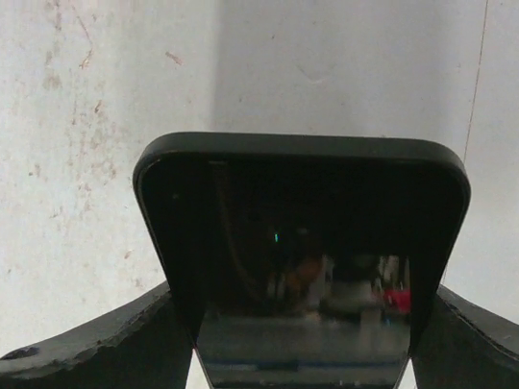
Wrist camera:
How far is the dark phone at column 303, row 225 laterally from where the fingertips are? 0.1 cm right
